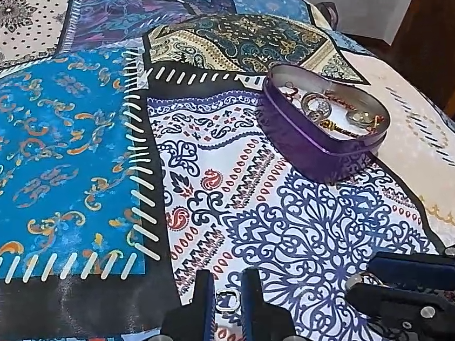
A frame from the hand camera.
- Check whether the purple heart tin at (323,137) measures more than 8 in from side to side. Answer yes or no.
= no
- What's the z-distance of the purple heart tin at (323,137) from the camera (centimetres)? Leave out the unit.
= 18.7
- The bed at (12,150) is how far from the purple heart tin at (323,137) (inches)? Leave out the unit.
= 8.2
